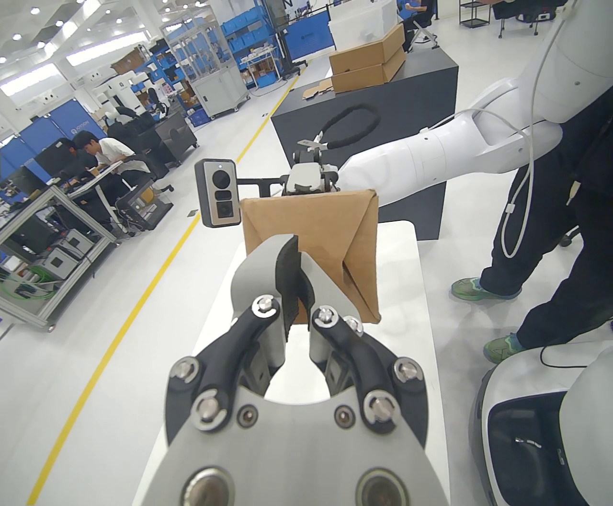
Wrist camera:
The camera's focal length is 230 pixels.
Distance of the carton at pixel [315, 231] relative to the surface at [111, 293]? Tell me briefly. -> Estimated: 2.8 meters.
Work out how far the surface at [232, 121] is from the camera's viewpoint. Answer in a sentence. -> It's roughly 4.8 meters from the lens.
camera to the surface at [164, 223] distance pls
Answer in a sentence. -> That's 2.7 meters.
